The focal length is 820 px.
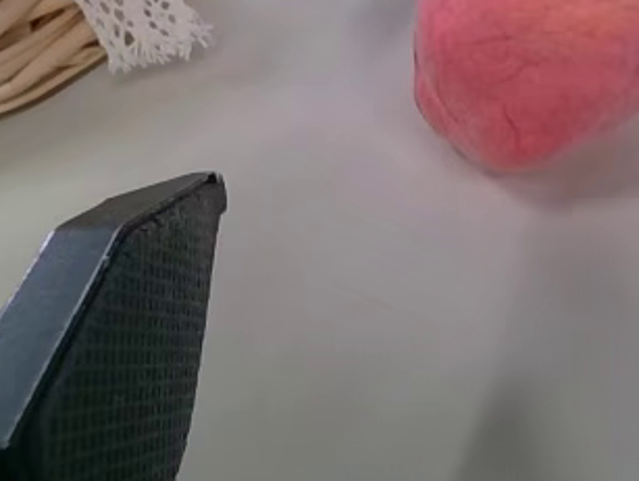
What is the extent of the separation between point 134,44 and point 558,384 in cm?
13.8

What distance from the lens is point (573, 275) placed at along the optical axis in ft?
0.538

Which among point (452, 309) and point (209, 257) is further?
point (452, 309)

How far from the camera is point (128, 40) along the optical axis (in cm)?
21.8

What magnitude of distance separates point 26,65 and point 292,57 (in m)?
0.068

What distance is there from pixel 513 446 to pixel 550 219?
0.054m

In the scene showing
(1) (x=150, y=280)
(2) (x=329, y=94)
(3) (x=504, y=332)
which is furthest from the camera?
(2) (x=329, y=94)

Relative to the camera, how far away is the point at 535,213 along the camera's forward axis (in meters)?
0.176

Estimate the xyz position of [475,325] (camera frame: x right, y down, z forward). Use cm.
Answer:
(3.0, 1.7, 16.0)

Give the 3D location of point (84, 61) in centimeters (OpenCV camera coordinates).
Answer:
(-6.2, -4.8, 22.4)

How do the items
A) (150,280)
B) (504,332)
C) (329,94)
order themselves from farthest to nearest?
1. (329,94)
2. (504,332)
3. (150,280)

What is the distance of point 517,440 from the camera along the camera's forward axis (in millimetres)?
143

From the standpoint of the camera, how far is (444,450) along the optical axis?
0.473ft

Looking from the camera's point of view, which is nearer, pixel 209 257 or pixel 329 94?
pixel 209 257

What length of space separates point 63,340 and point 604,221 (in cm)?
13.2

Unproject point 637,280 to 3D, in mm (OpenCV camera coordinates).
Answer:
(64, 8, 160)

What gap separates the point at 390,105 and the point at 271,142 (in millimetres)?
32

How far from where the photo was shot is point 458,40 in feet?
0.522

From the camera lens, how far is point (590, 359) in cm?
15.1

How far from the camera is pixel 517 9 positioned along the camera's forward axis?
5.94 inches

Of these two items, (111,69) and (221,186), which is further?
(111,69)

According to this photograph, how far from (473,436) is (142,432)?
81 millimetres

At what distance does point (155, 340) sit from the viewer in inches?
3.22
